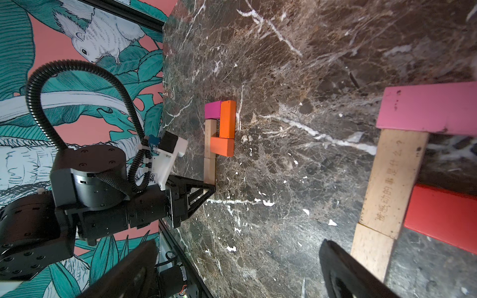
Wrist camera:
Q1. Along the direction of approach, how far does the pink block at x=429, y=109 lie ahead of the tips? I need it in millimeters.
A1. roughly 49 millimetres

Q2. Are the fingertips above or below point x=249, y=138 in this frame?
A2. below

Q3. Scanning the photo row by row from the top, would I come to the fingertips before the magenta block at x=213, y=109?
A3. no

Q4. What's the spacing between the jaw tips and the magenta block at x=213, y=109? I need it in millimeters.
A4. roughly 271 millimetres

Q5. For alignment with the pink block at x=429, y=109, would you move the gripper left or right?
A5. right

